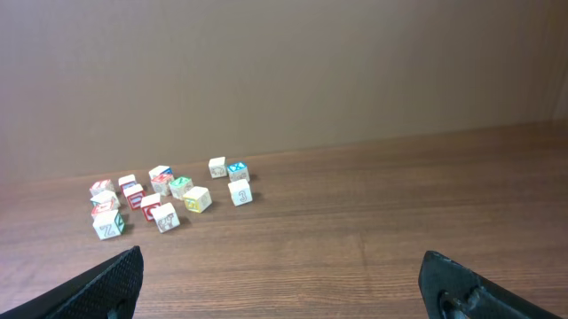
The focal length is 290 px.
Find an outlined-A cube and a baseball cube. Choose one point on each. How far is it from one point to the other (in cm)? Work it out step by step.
Outlined-A cube: pixel (135, 193), depth ≈ 50.0 cm
Baseball cube: pixel (196, 198), depth ≈ 45.9 cm
Difference in the image plane ≈ 11.9 cm
Depth difference = 50.0 - 45.9 = 4.1 cm
Total distance = sqrt(difference in the image plane^2 + depth difference^2) = sqrt(11.9^2 + 4.1^2) = 12.6 cm
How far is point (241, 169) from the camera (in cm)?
52.5
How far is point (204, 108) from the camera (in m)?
0.611
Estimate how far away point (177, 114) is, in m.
0.619
